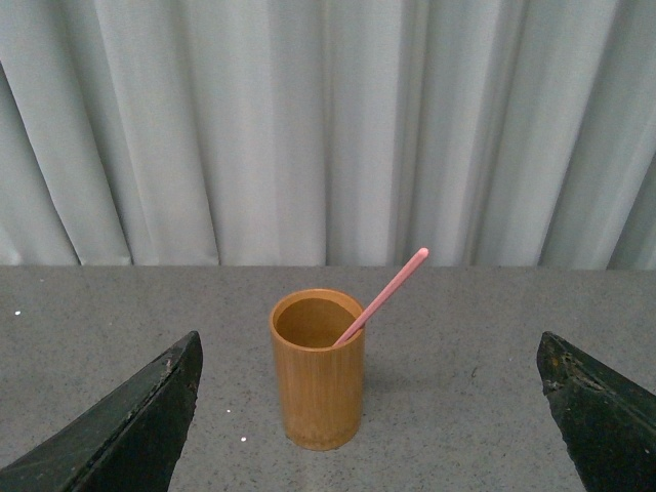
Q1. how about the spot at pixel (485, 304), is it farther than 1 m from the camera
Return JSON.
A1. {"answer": false}

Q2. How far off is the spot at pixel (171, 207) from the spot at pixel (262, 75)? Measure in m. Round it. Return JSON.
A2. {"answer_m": 0.23}

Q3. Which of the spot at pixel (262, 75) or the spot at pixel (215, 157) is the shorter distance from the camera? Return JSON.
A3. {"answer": "spot at pixel (262, 75)"}

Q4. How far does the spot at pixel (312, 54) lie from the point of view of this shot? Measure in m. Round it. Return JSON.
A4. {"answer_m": 0.51}

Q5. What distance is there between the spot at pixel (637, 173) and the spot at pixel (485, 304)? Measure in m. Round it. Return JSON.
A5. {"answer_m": 0.30}

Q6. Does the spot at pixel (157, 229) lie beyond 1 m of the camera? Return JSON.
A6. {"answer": false}

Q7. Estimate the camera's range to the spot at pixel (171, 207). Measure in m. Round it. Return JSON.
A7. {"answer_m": 0.59}

